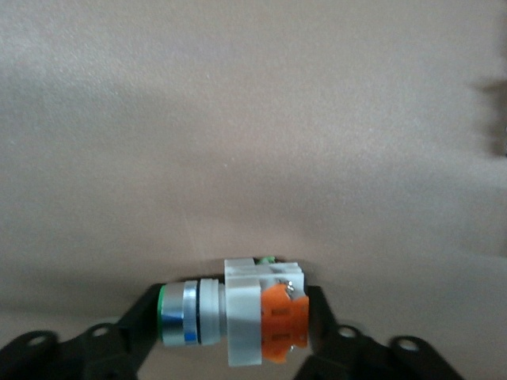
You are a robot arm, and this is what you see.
Input: The orange-block switch: how wide? [cm] Just the number.
Output: 2
Input: What distance is the orange-block switch from the camera at? [cm] Just the number.
Output: 12
